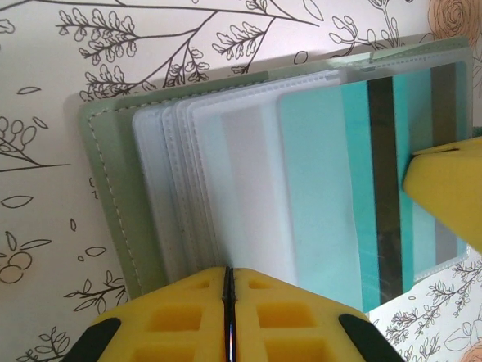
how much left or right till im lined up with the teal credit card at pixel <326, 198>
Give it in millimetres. right: 32
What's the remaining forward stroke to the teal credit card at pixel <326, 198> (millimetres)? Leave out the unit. 20
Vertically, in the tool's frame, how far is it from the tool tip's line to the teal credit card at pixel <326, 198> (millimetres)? up: 17
